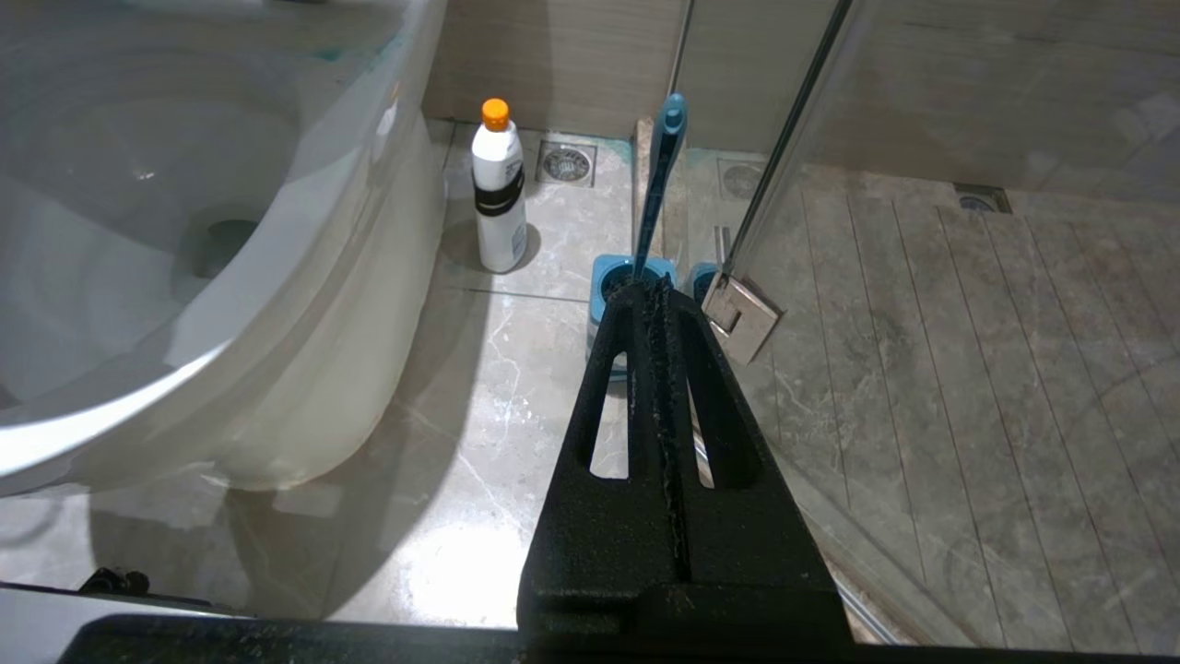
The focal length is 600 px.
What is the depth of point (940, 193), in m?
0.349
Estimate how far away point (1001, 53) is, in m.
0.290
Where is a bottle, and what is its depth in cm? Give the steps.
Pixel: (498, 188)
Edge pixels: (473, 186), (524, 184)
Apparent span = sqrt((524 - 473)^2 + (186 - 184)^2) = 51 px
Physical span ≈ 6.8 cm
Depth = focal length * physical span / apparent span = 600 * 6.8 / 51 = 80.0 cm
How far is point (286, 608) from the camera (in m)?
0.663
